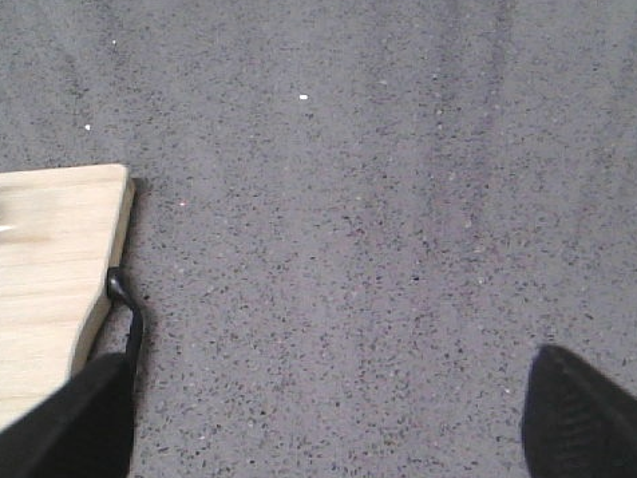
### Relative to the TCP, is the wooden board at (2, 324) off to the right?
no

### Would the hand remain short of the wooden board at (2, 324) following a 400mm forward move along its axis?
no

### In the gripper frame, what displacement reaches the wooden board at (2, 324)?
left 167mm / down 96mm / forward 197mm

